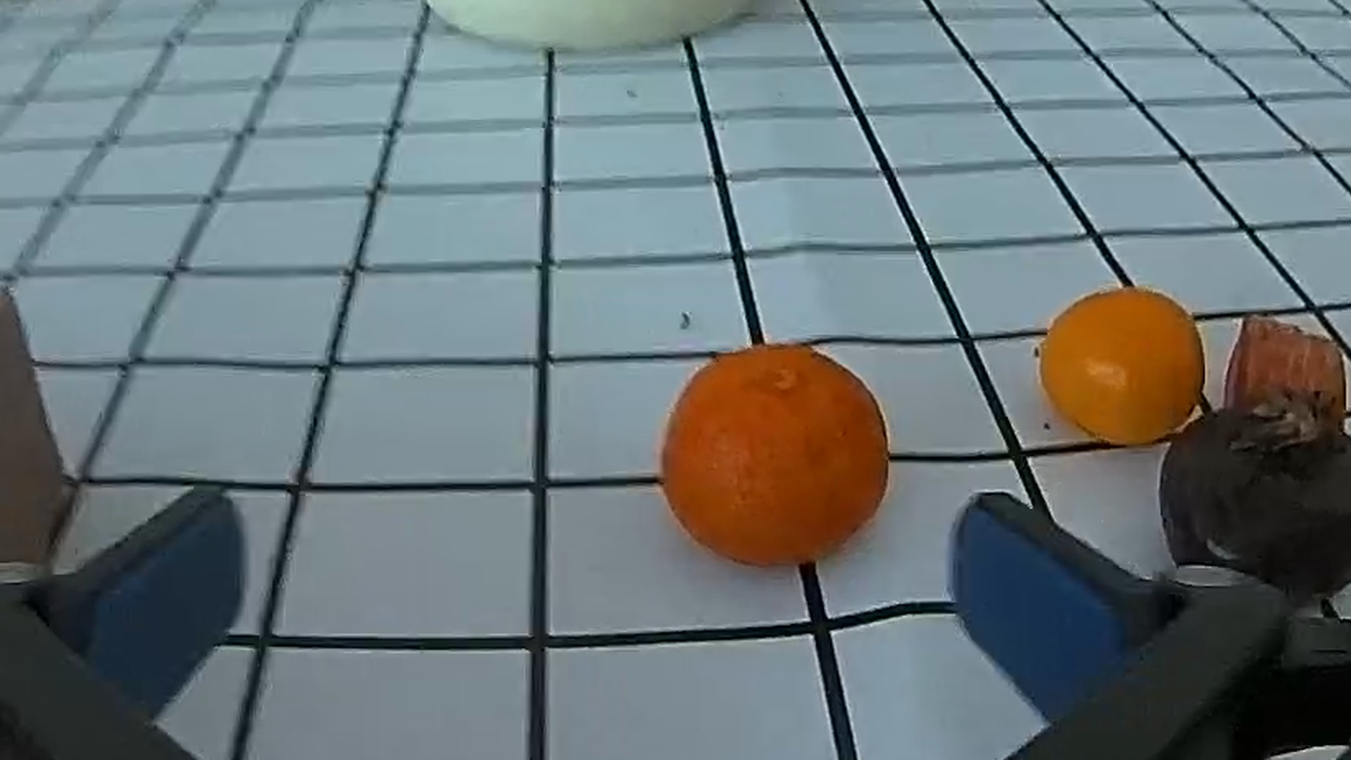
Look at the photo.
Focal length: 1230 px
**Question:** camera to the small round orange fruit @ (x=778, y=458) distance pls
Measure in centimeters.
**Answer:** Somewhere near 19.3 centimeters.

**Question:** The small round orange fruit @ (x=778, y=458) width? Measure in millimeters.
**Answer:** Around 39 millimeters across.

